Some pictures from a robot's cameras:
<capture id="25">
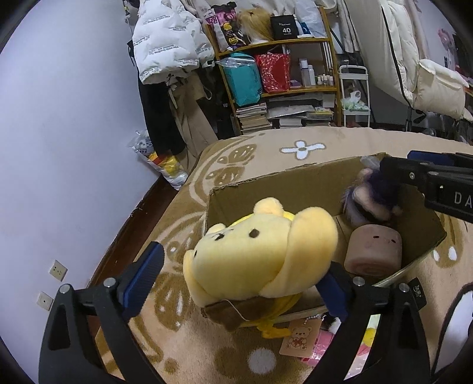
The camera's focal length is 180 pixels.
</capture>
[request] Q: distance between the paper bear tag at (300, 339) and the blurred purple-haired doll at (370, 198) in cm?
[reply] about 19.3 centimetres
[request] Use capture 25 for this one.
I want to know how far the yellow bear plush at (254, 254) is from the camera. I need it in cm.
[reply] about 8.0 centimetres
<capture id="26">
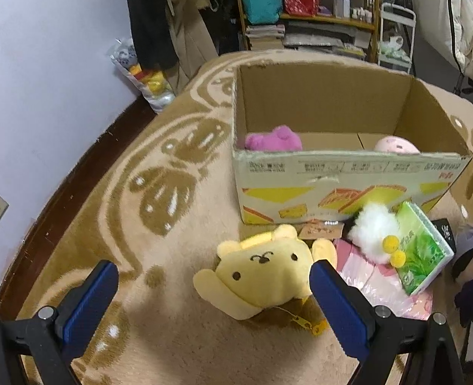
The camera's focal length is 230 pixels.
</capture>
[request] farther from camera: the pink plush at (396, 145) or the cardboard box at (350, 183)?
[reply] the pink plush
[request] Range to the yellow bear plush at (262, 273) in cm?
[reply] about 16.8 centimetres
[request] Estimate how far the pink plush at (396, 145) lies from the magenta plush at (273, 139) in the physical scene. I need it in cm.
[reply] about 14.9 centimetres
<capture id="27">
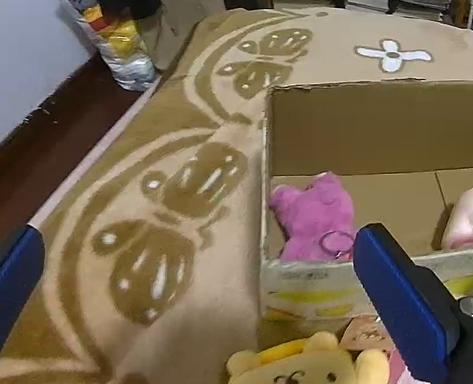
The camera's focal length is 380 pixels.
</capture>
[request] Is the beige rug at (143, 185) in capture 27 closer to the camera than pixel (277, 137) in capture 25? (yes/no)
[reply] yes
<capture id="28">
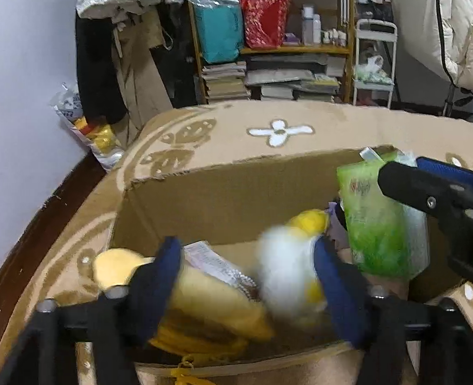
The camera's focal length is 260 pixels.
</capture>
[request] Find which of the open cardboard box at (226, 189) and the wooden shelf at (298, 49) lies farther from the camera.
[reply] the wooden shelf
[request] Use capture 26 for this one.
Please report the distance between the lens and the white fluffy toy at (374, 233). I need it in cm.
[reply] about 17.8 centimetres
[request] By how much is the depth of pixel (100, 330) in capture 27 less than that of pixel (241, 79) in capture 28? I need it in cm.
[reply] 77.8 centimetres
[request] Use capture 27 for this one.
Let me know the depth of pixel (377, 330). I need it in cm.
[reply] about 25.5 centimetres
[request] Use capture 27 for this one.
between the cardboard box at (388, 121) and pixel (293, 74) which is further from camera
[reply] pixel (293, 74)
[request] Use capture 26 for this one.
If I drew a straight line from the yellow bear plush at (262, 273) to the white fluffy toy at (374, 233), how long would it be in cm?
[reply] about 10.7 centimetres
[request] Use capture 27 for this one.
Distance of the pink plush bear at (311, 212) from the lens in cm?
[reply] about 28.3 centimetres
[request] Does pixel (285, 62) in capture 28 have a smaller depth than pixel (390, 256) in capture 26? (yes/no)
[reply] no
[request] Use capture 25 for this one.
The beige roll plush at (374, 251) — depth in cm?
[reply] about 15.2 centimetres
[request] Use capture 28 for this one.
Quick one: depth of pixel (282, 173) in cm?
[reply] about 21.5 centimetres
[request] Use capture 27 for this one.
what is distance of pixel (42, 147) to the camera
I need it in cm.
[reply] about 113.6 centimetres
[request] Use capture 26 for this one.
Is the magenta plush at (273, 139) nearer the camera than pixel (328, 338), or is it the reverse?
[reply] pixel (328, 338)
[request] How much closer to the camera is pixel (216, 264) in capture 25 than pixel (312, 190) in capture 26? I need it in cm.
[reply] 10.3 centimetres
